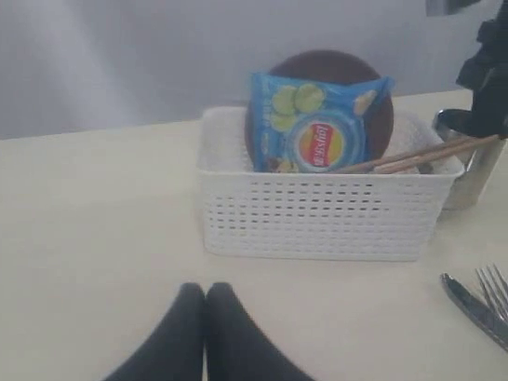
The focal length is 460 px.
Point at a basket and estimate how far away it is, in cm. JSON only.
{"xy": [304, 216], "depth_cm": 38.5}
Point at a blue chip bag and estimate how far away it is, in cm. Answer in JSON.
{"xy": [308, 121], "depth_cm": 40.9}
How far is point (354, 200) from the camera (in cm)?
36.7
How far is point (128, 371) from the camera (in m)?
0.073
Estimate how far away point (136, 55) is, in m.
0.661
